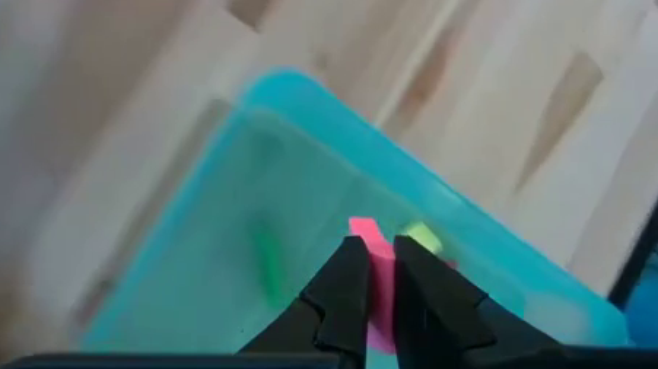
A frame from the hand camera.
The picture puts the spot at (73, 37) at a depth of 221 mm.
The distance between the lens and the spot at (50, 166) is 223 mm.
From the viewpoint of this photo, the spot at (378, 9) is 270 mm away.
Depth comparison of the spot at (403, 57) and the spot at (626, 272): the farther is the spot at (626, 272).
The distance of the spot at (298, 21) from the spot at (626, 272) is about 313 mm.
The spot at (378, 9) and the spot at (50, 166) are 190 mm apart.
Straight-line distance, the spot at (73, 37) to the spot at (403, 57): 173 mm.
